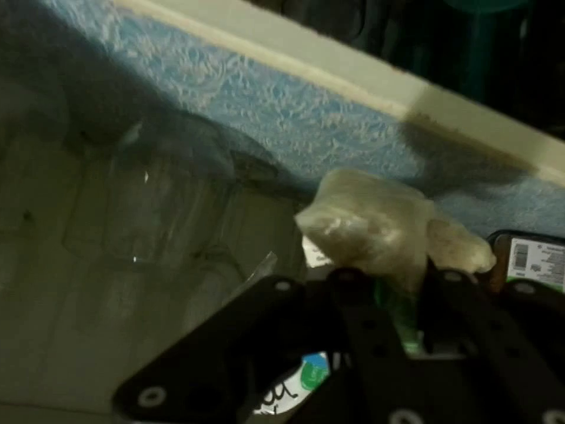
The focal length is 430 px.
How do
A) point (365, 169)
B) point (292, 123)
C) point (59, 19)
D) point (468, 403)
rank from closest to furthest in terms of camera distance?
1. point (468, 403)
2. point (59, 19)
3. point (292, 123)
4. point (365, 169)

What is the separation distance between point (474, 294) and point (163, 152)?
245 millimetres

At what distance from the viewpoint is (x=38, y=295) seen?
42.7 cm

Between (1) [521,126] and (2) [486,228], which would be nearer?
(1) [521,126]

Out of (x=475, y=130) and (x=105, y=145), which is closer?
(x=475, y=130)

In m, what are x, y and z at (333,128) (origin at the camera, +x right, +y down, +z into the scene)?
(0.033, -0.054, 0.279)

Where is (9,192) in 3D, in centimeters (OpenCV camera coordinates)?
(-17.5, -1.3, 28.2)

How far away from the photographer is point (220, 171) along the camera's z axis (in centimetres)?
33.2

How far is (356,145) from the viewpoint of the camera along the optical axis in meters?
0.299

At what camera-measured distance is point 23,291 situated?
42.4cm

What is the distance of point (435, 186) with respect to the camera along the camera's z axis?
342mm

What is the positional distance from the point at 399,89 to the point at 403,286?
0.444 ft

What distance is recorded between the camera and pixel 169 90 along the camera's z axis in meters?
0.281

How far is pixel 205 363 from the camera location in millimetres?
91

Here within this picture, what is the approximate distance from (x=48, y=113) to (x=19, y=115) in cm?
1.6

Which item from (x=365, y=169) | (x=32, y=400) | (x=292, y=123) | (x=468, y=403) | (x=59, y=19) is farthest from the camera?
(x=32, y=400)

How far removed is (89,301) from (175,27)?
324mm

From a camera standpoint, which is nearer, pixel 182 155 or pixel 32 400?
pixel 182 155

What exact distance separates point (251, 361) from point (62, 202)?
0.380 metres

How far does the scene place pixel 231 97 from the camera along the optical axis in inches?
10.61

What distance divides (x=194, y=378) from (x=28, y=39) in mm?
252

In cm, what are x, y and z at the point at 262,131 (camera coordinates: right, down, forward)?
(-1.5, -5.9, 31.6)

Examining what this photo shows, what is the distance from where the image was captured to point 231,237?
492 mm
